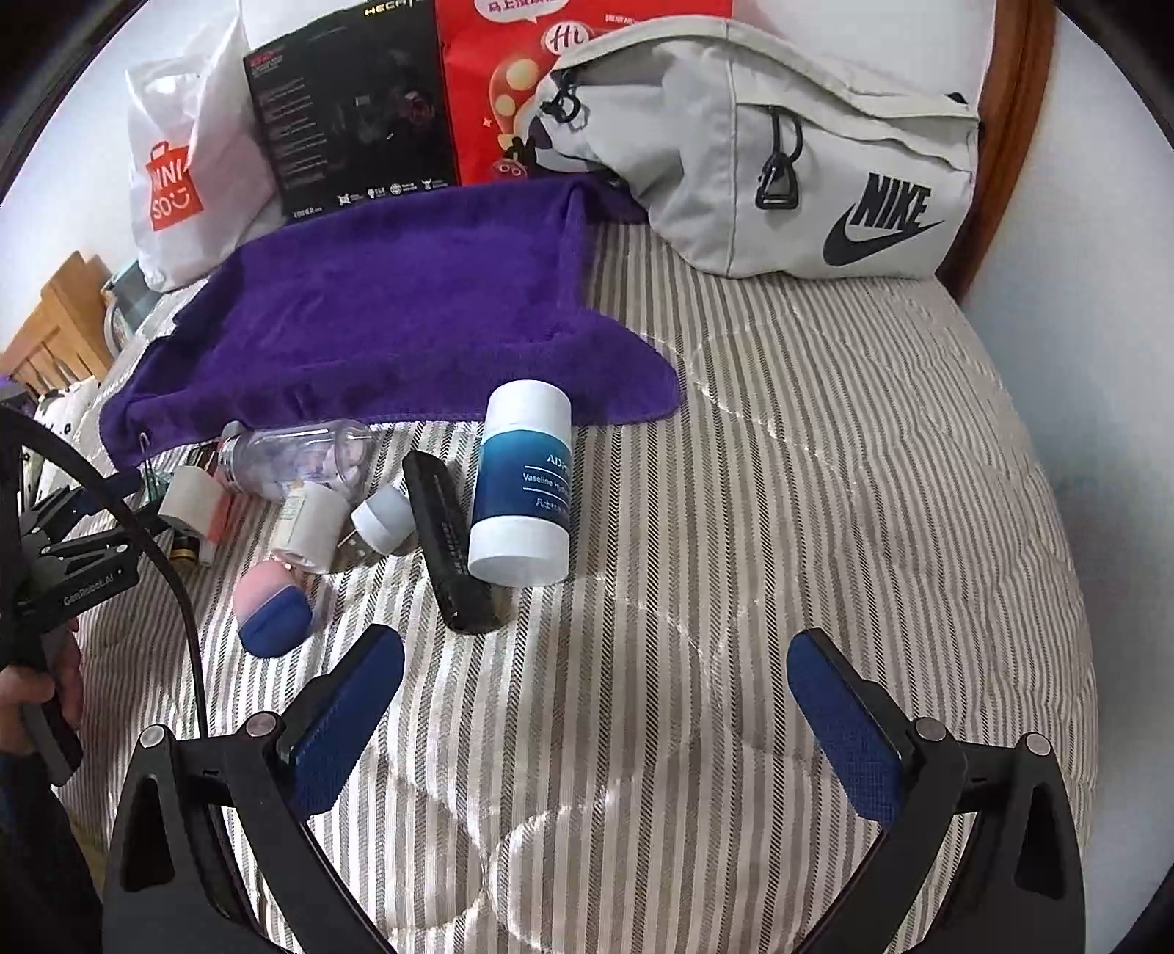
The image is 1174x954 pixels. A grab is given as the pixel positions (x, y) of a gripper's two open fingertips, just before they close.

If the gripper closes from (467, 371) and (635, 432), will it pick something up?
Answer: No

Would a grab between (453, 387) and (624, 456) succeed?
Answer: No

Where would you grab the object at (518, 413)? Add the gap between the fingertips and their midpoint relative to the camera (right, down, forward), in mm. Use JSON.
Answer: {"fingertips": [[412, 573], [591, 445]], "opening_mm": 90, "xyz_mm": [-36, 3, 175]}

